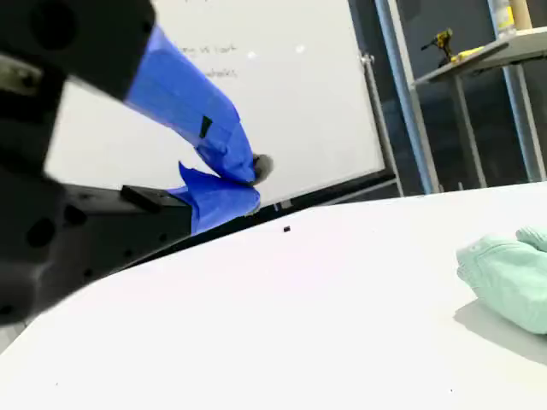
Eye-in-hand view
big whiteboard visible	True
